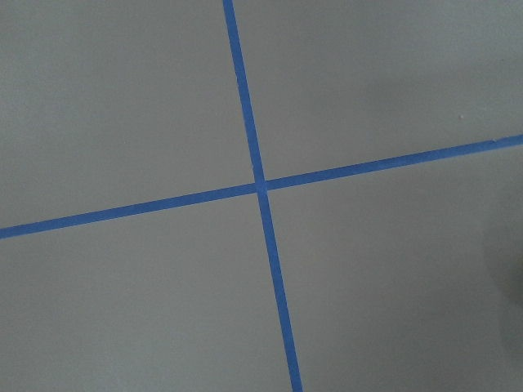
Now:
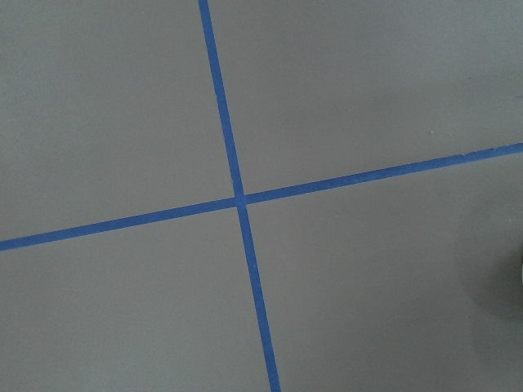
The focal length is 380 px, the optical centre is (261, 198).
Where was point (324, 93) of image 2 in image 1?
[349, 75]
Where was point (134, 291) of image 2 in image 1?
[150, 280]
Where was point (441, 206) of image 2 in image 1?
[471, 194]
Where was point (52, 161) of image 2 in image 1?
[66, 144]
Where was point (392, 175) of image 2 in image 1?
[420, 162]
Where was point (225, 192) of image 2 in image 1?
[244, 177]
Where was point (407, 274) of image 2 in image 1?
[434, 265]
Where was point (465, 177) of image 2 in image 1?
[496, 164]
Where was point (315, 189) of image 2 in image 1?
[338, 175]
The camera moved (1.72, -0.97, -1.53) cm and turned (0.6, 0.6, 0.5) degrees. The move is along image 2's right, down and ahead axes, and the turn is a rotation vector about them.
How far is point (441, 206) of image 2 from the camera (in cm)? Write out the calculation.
Same point in image 1: (471, 194)
Lens distortion: small
Corrected for the turn = (471, 194) rotated by (-0.6, -0.6, -0.5) degrees = (466, 196)
Parallax in x = 466 - 441 = 25 px
Pixels from centre = 466 - 261 = 205 px
Depth = (focal length * move right - pixels from centre * move ahead) / parallax = (380 * 1.72 - 205 * (-1.53)) / 25 = (653.6 - (-313.65)) / 25 = 967.25 / 25 = 38.7 cm
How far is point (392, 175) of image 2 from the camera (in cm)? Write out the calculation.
Same point in image 1: (420, 162)
Lens distortion: small
Corrected for the turn = (420, 162) rotated by (-0.6, -0.6, -0.5) degrees = (415, 165)
Parallax in x = 415 - 392 = 23 px
Pixels from centre = 415 - 261 = 154 px
Depth = (focal length * move right - pixels from centre * move ahead) / parallax = (380 * 1.72 - 154 * (-1.53)) / 23 = (653.6 - (-235.62)) / 23 = 889.22 / 23 = 38.7 cm
